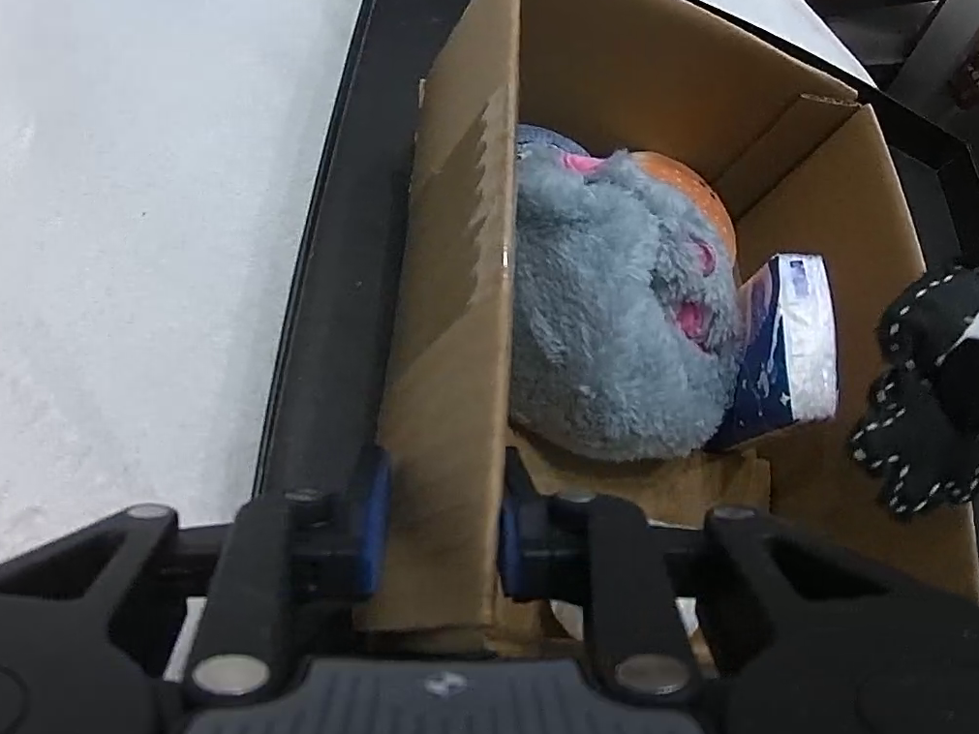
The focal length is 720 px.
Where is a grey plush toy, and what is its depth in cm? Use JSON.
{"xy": [606, 314], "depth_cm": 18.0}
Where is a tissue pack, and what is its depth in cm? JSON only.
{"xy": [791, 344], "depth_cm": 18.4}
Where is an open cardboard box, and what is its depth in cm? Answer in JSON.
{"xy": [655, 35], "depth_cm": 21.9}
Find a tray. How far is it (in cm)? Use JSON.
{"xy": [346, 190], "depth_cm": 25.3}
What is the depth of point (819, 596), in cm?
7.5
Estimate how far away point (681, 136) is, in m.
0.253
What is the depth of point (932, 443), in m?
0.133
